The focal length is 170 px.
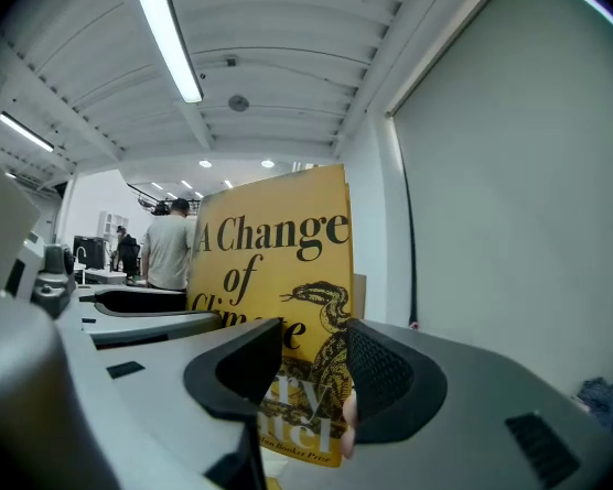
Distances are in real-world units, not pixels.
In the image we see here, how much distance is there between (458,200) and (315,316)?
1173mm

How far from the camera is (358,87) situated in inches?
49.47

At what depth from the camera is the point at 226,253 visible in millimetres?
127

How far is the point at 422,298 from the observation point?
1.08 m

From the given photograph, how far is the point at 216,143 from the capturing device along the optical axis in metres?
2.03

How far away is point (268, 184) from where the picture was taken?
0.12 metres

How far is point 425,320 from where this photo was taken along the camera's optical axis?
1.04m

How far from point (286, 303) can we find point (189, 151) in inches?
114.25

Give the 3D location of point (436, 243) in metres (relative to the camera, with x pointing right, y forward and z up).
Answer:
(0.892, 0.968, 0.000)

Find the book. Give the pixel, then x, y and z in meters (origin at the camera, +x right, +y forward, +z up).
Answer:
(280,249), at (-0.018, 0.115, -0.003)

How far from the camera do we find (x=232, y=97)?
106.8 cm

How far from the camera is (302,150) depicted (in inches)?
88.08

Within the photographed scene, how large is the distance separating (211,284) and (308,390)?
110mm

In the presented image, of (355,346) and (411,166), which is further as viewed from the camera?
(411,166)

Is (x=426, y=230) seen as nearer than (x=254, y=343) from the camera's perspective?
No

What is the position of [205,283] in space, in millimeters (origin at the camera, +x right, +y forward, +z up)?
(-86, 130, -34)

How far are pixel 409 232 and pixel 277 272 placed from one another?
1389 millimetres

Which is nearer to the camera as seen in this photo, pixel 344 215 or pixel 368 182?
pixel 344 215
